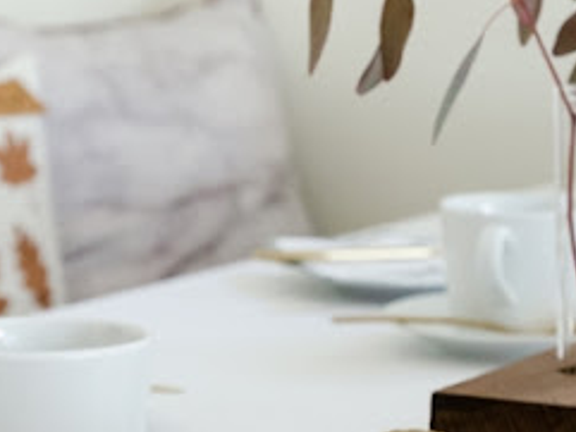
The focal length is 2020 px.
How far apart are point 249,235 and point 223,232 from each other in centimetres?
4

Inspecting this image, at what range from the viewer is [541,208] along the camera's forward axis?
4.27 ft

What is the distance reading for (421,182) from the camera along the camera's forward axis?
2649 mm

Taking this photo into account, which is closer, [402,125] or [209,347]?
[209,347]

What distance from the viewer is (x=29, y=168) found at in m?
2.27

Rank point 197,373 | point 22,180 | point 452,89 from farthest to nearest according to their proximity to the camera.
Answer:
point 22,180
point 197,373
point 452,89

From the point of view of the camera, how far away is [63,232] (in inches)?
94.1

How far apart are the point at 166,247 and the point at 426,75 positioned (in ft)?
1.34

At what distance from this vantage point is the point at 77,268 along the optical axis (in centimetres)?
240

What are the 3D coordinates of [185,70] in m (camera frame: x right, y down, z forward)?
(-0.13, -0.18, 2.52)

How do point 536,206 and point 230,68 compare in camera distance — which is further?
point 230,68

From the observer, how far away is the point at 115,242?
7.97 feet

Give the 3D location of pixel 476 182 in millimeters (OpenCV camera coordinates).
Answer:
(242, -43, 2581)

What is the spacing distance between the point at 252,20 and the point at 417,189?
0.31 metres

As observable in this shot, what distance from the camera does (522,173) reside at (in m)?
2.54

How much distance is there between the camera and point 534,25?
94cm

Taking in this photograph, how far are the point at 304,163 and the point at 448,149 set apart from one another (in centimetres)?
25

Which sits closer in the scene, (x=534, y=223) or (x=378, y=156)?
(x=534, y=223)

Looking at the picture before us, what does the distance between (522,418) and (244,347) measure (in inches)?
16.0

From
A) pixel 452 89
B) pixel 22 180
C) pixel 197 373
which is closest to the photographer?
pixel 452 89

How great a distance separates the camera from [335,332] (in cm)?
132

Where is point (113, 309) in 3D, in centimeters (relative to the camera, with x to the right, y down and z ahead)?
(-12, 7, 144)

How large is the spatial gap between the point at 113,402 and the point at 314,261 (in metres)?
0.62
